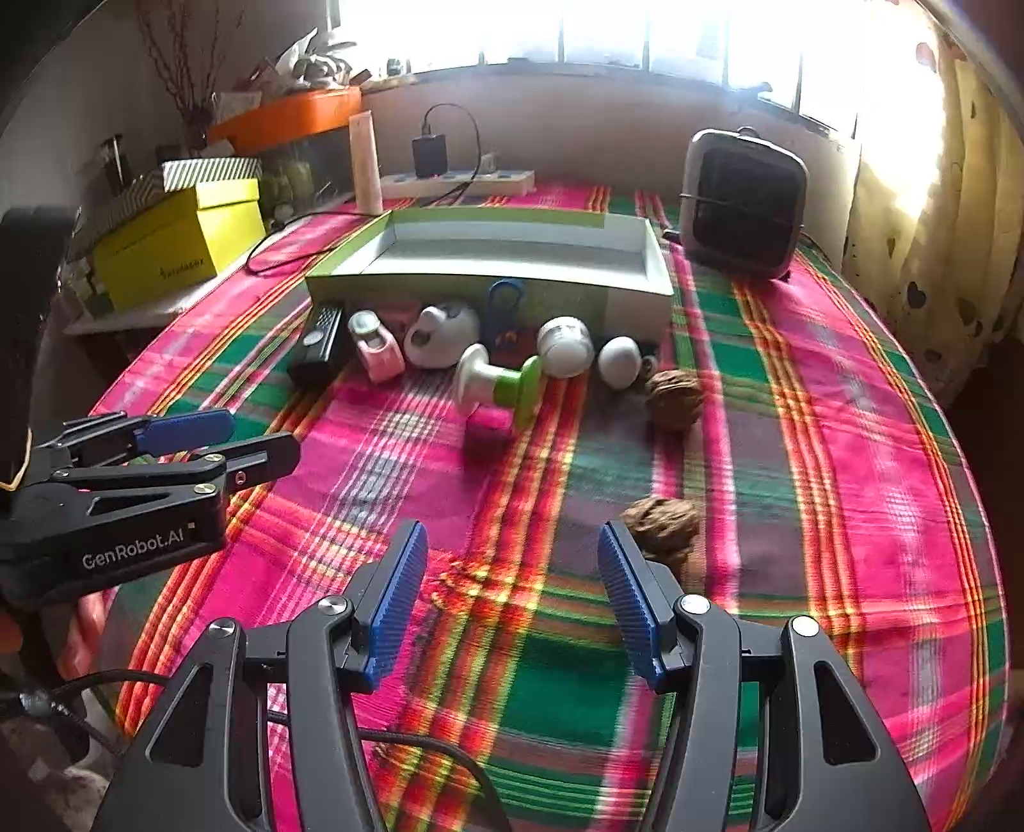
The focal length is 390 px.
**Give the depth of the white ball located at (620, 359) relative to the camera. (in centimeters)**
18.4 centimetres.

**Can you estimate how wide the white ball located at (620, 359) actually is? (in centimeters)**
2.4 centimetres.

